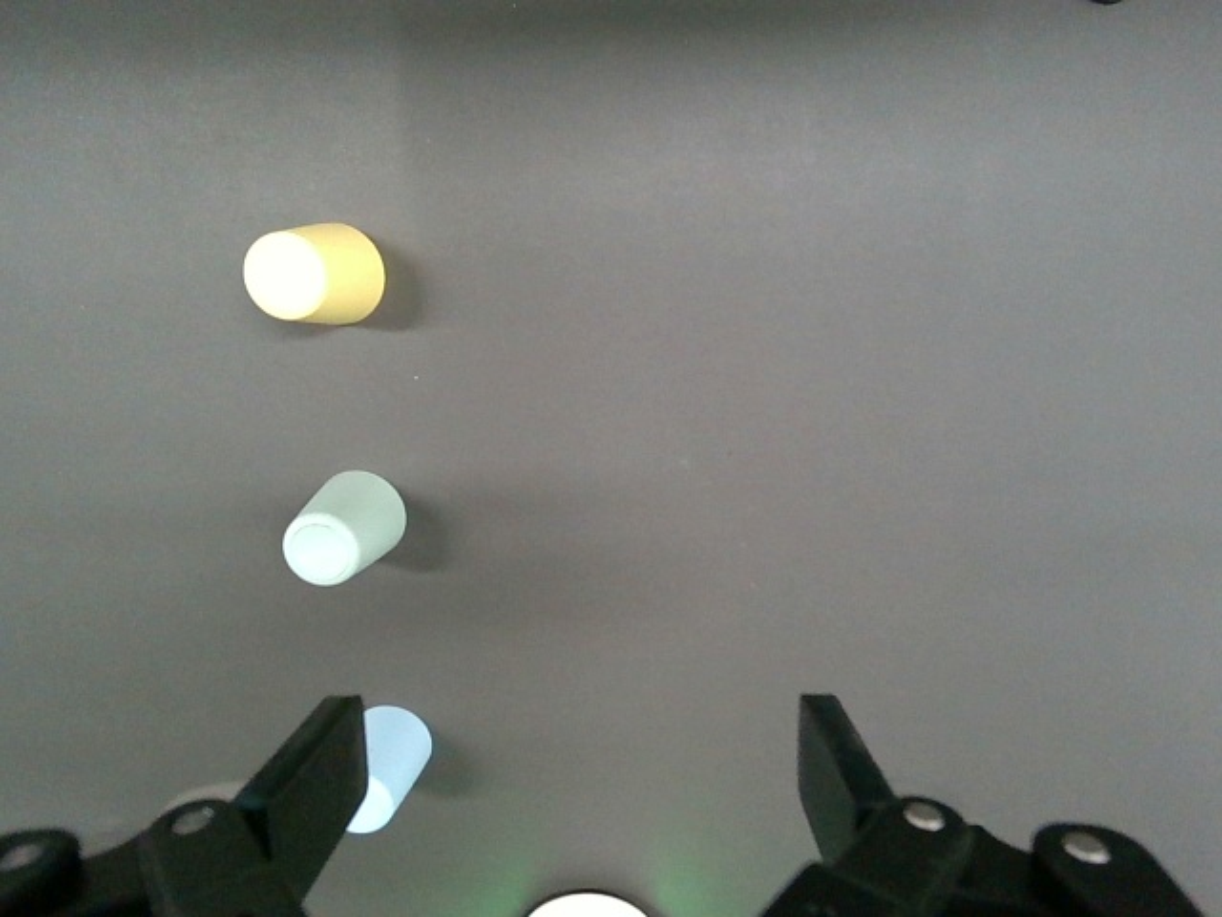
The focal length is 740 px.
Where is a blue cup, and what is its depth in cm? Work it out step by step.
Position in the image: (386, 770)
Edge pixels: (384, 826), (402, 707)
Size in pixels = sqrt((402 - 384)**2 + (826 - 707)**2) = 120 px
Real size ~ 10.1 cm
Distance from the camera = focal length * real size / size in pixels = 740 * 10.1 / 120 = 62.3 cm
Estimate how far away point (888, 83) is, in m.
0.52
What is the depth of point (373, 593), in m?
0.63
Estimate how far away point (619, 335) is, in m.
0.57
